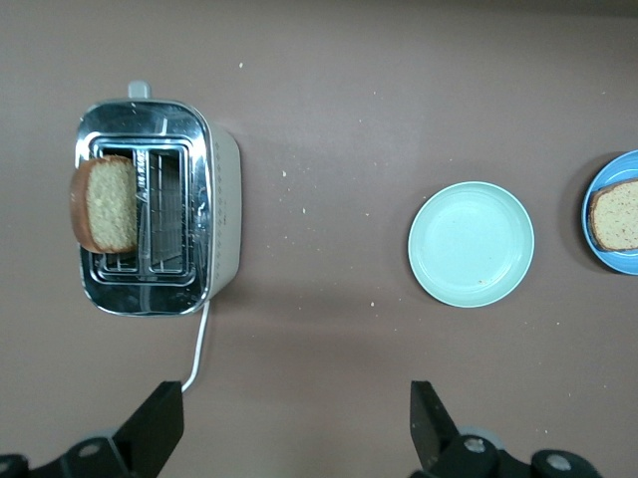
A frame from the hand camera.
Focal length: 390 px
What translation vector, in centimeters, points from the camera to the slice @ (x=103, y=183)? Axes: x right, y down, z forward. (-23.2, -6.3, 40.6)
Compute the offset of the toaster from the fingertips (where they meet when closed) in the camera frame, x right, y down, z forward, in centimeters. (-14.3, -15.6, 26.4)
